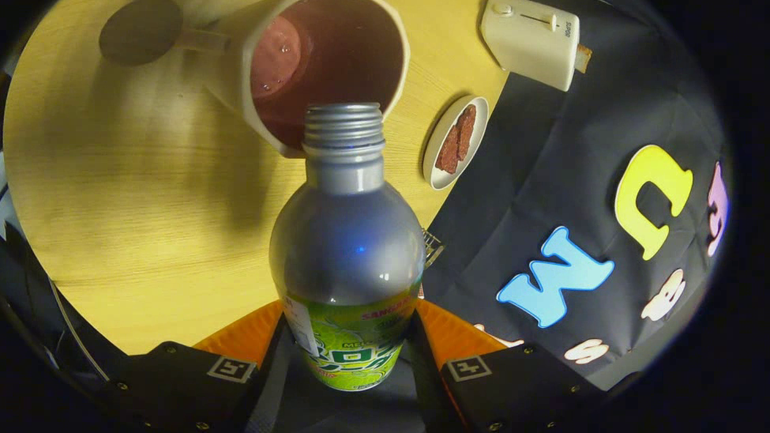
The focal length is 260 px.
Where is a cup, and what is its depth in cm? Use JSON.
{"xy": [317, 50], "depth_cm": 14.2}
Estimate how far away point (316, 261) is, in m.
0.080
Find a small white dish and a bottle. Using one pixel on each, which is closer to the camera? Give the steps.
Small white dish: pixel (440, 178), depth ≈ 45.0 cm
Bottle: pixel (345, 238), depth ≈ 8.0 cm
Compare the depths: 8.0 < 45.0
Answer: bottle
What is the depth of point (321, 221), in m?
0.082
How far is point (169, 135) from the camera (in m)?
0.141
